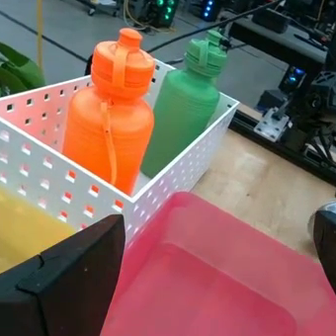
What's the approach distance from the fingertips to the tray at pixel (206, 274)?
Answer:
Around 7.1 inches forward.
